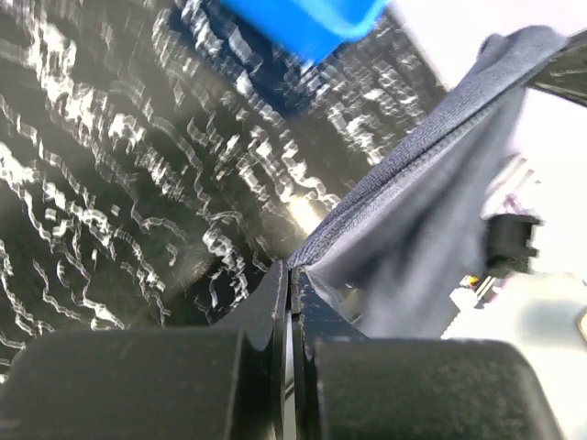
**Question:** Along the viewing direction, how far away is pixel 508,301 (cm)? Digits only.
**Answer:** 67.6

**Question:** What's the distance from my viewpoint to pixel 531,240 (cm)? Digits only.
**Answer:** 49.0

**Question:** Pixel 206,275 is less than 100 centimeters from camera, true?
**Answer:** Yes

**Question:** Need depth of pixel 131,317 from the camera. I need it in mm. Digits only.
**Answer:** 433

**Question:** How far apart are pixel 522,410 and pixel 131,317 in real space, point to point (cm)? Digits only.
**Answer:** 47.0

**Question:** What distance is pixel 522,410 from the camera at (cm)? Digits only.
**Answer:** 2.9

